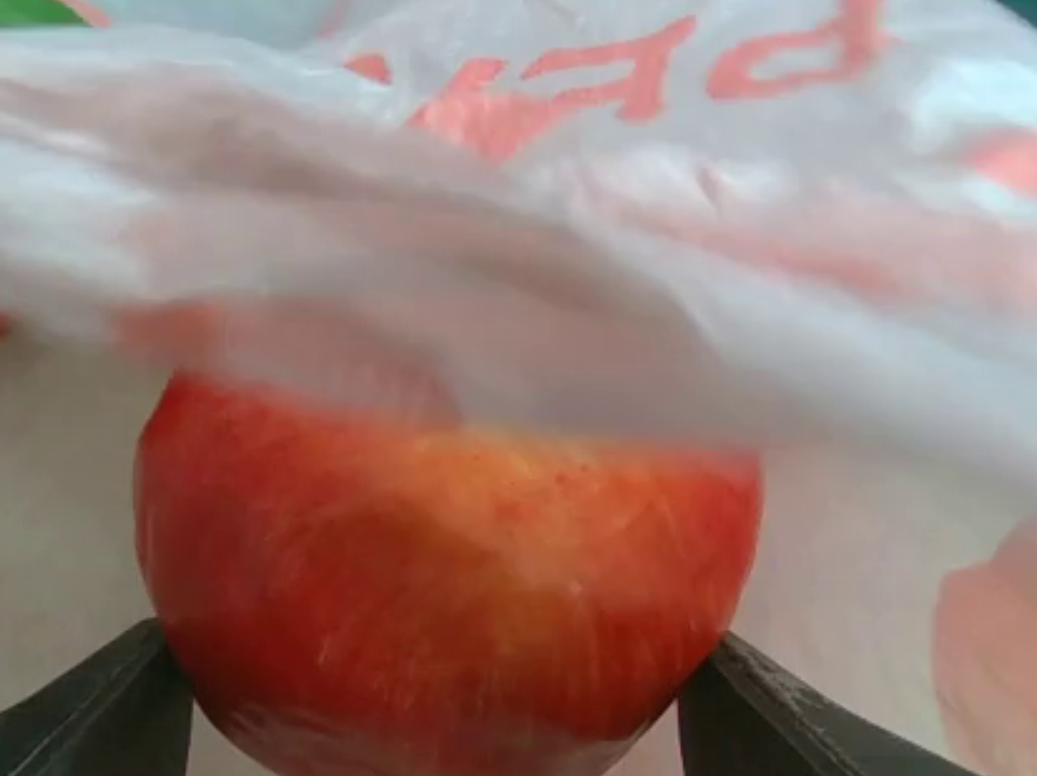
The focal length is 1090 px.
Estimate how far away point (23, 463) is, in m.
0.219
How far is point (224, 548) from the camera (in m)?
0.107
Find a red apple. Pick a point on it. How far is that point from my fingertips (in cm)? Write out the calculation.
Where the fingertips would meet: at (440, 658), depth ≈ 14.8 cm
Red apple: at (445, 593), depth ≈ 10.3 cm
Forward = object depth - fingertip depth = 10.3 - 14.8 = -4.5 cm
Right of the fingertips ≈ 0.1 cm
Down from the fingertips ≈ -1.4 cm
Total distance = sqrt(forward^2 + right^2 + down^2) = sqrt((-4.5)^2 + 0.1^2 + (-1.4)^2) = 4.7 cm
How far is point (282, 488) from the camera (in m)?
0.105
